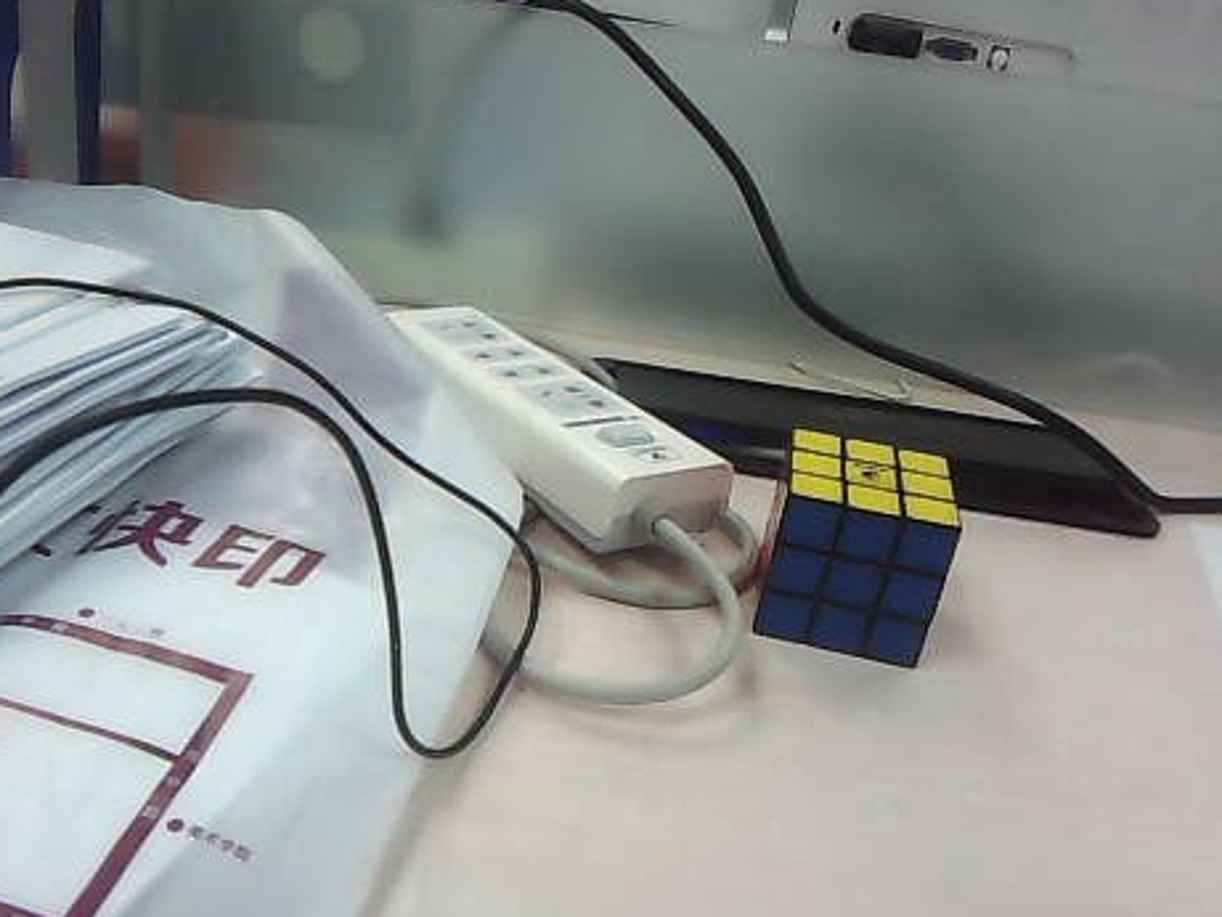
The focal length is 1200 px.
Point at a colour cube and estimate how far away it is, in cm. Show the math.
Position in the image: (860, 541)
Opposite edges: (836, 651), (883, 444)
Span in the image = √((883 - 836)² + (651 - 444)²) = 212 px
Physical span ≈ 7.7 cm
Distance from the camera = focal length · physical span / span in the image = 1200 · 7.7 / 212 = 43.6 cm
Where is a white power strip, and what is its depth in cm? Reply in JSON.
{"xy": [613, 473], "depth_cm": 43.2}
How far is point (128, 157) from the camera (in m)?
0.624
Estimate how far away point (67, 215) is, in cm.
50.2
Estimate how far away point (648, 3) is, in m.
0.791
